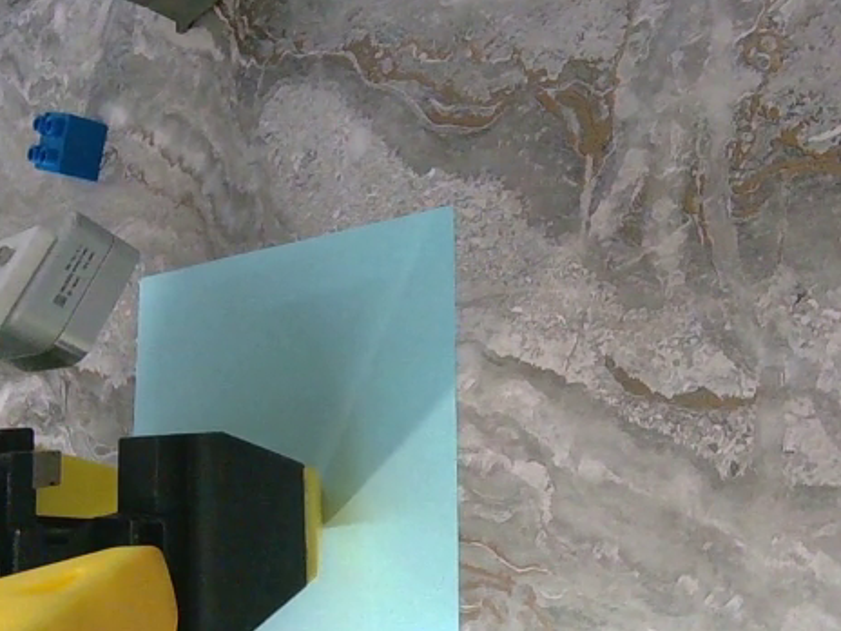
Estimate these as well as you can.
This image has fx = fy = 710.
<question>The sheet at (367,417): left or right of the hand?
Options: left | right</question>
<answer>left</answer>
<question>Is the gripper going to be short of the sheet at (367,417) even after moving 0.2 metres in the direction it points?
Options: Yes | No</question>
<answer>No</answer>
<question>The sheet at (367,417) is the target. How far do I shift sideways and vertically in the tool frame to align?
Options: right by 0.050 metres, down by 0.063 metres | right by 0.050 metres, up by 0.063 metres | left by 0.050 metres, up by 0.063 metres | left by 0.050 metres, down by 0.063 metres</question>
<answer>left by 0.050 metres, down by 0.063 metres</answer>
